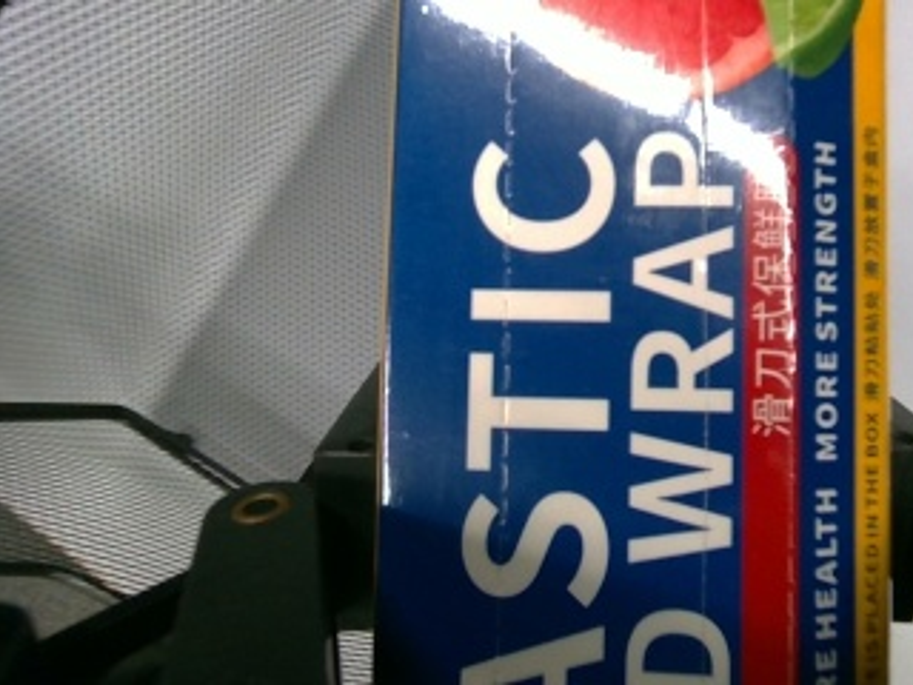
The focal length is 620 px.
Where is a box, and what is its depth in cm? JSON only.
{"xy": [634, 466], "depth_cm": 6.6}
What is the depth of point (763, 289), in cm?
6.6
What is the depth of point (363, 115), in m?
0.274
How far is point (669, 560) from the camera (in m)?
0.066
